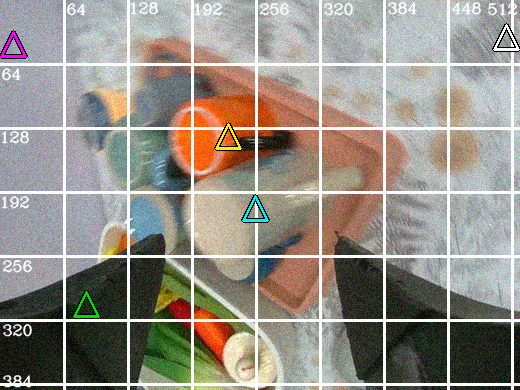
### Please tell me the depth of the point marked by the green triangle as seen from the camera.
0.078 m.

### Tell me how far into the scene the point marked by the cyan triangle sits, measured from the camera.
0.268 m.

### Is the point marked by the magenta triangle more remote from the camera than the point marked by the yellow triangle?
Yes.

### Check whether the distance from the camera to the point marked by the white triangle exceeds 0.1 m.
Yes.

